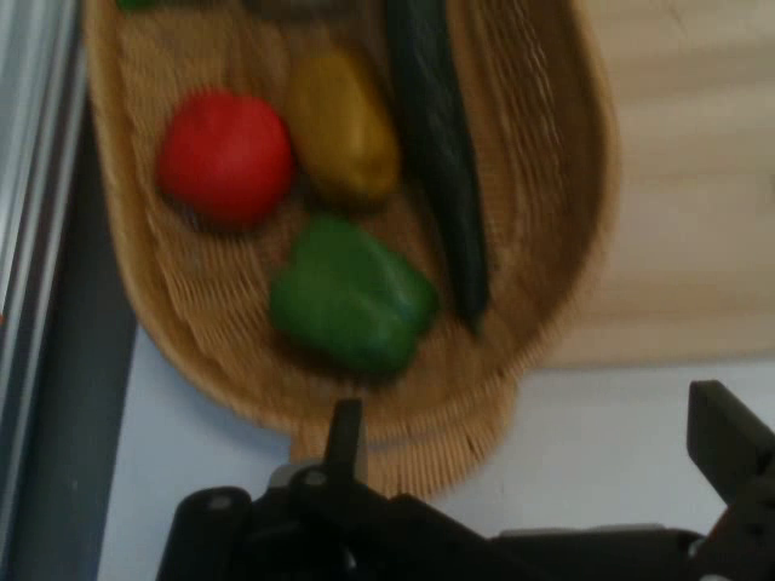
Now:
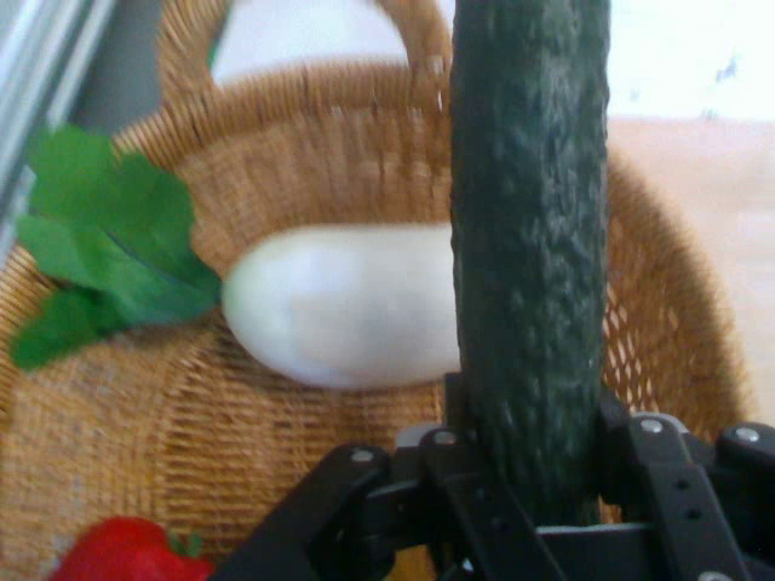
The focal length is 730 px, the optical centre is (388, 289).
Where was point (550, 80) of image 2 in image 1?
out of view
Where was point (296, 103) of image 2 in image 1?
out of view
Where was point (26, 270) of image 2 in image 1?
out of view
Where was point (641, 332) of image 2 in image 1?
out of view
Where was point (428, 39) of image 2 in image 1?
out of view
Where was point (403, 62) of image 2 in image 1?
out of view
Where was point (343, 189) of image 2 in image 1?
out of view
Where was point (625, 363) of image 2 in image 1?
out of view
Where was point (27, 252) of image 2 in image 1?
out of view
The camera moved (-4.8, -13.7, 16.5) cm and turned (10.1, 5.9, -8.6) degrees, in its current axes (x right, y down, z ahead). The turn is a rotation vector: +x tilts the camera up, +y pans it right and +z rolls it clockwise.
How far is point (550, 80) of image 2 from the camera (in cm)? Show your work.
Same point in image 1: out of view, so can't triangulate
Estimated depth ≈ 12.6 cm
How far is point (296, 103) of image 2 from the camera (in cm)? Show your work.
Same point in image 1: out of view, so can't triangulate
Estimated depth ≈ 29.0 cm
